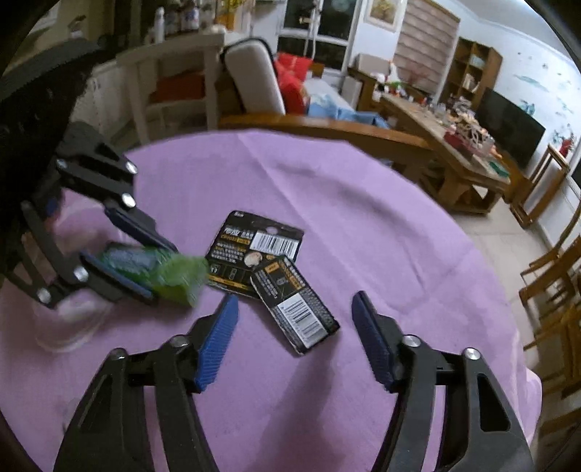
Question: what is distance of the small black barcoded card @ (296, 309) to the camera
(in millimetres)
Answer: 135 millimetres or so.

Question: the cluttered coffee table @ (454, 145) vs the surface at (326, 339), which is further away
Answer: My answer is the cluttered coffee table @ (454, 145).

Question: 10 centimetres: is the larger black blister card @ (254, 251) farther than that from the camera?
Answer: Yes.

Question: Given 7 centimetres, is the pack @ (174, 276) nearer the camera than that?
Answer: No.

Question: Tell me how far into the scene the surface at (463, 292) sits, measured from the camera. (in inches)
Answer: 6 inches or so.

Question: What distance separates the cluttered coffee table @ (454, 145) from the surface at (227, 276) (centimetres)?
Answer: Roughly 181 centimetres.

